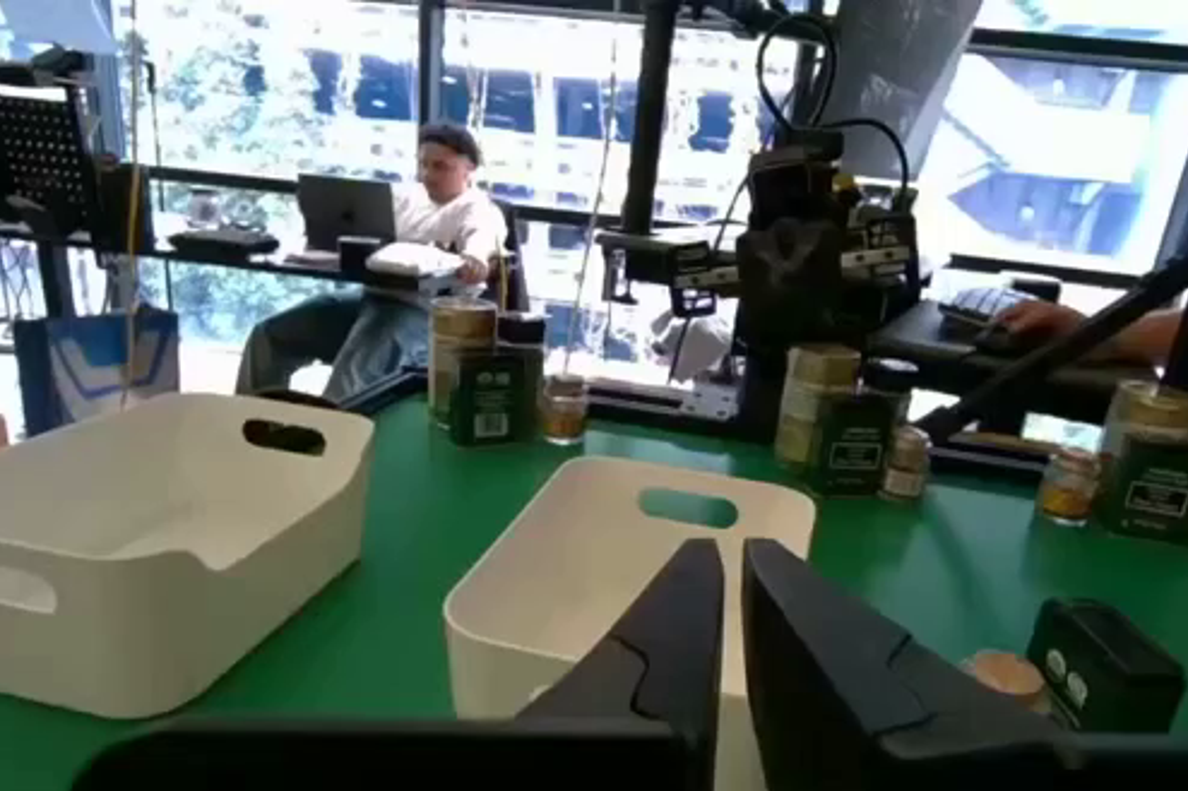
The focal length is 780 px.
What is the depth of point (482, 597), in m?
0.32
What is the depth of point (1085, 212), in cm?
294.4
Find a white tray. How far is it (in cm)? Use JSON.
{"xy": [157, 508], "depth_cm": 47.4}
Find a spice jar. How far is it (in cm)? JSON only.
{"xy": [1071, 479], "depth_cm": 63.5}
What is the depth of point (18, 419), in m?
2.77
